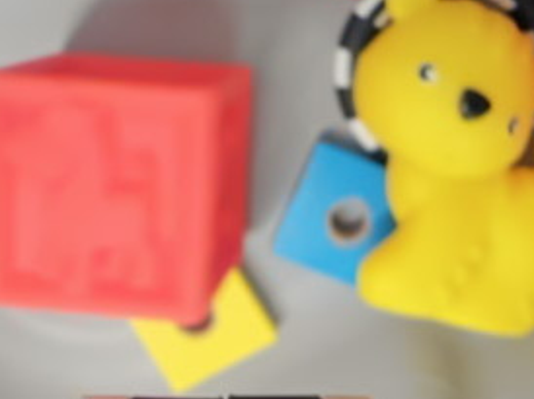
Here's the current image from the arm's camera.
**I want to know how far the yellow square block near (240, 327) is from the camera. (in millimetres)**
288

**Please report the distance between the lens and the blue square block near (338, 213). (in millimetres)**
279

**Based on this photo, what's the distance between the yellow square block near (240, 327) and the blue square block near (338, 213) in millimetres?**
45

